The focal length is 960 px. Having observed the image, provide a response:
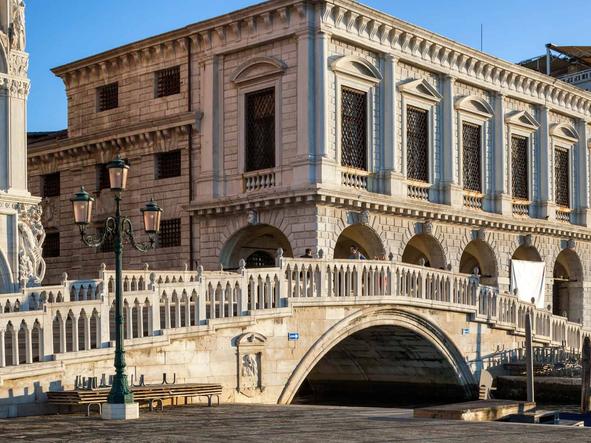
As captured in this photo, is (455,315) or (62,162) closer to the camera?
(455,315)

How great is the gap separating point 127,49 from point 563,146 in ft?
56.0

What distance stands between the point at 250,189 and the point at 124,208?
583cm

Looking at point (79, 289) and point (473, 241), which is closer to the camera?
point (79, 289)

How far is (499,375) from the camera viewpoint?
26.5 metres

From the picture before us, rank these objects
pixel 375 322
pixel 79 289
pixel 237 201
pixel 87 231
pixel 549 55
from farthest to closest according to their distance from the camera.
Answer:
pixel 549 55 > pixel 87 231 > pixel 237 201 > pixel 375 322 > pixel 79 289

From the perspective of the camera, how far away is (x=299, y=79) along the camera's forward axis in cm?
2621

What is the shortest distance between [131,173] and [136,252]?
2.69m

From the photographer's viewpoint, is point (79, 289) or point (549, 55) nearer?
point (79, 289)

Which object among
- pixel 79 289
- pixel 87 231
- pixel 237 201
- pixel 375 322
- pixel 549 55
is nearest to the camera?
pixel 79 289

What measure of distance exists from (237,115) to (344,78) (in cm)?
339

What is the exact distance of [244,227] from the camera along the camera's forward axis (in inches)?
1087

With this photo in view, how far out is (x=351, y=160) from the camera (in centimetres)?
2732

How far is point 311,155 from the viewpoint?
25826 millimetres

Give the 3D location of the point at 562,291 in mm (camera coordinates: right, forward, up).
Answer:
(10869, 39123, -2843)

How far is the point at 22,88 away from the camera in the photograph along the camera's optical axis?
19413 millimetres

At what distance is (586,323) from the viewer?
3754 centimetres

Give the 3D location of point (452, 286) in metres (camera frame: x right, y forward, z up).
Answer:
(4.03, 24.78, -1.68)

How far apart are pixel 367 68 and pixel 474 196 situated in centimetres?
662

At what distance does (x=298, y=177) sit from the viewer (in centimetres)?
2591

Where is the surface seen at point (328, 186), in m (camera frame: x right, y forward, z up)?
(0.89, 25.72, 0.93)

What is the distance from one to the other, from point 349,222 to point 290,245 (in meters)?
2.40

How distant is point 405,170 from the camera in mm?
28749
